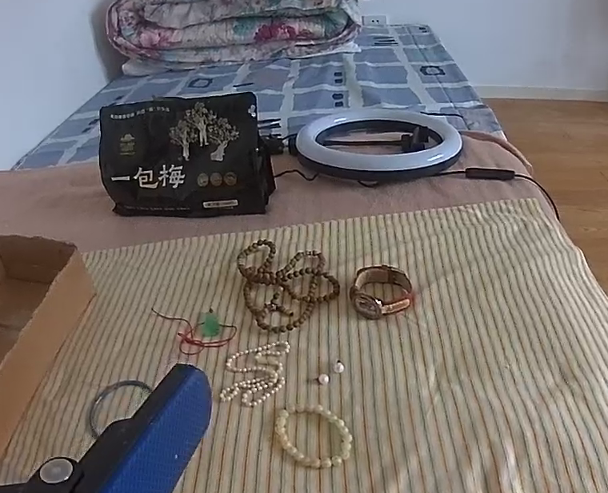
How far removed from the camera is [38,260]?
53.0 centimetres

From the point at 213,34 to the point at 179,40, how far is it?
3.81 inches

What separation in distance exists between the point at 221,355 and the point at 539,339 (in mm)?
290

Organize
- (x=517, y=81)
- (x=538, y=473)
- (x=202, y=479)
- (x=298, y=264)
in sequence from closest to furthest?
(x=538, y=473) → (x=202, y=479) → (x=298, y=264) → (x=517, y=81)

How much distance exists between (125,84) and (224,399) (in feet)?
3.79

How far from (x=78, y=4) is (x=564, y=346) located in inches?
53.09

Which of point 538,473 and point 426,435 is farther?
point 426,435

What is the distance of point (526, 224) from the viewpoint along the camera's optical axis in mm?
537

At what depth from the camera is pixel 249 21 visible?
49.13 inches

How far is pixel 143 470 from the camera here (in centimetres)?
8.2

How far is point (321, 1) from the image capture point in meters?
1.19

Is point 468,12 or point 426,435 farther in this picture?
point 468,12

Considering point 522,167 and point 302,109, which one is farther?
point 302,109

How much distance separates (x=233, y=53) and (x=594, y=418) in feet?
4.10

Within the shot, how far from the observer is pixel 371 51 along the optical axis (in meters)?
1.31

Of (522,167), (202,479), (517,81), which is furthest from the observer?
(517,81)

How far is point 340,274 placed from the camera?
0.51m

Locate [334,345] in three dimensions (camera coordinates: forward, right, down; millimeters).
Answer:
(433, 26, 88)

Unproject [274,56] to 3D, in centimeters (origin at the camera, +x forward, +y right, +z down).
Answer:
(129.2, -9.6, -52.0)

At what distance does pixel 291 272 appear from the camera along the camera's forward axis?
1.712 feet

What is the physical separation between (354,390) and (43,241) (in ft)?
1.25

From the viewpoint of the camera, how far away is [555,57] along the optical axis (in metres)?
1.65

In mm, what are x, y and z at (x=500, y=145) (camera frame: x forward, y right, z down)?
(729, 310, -162)
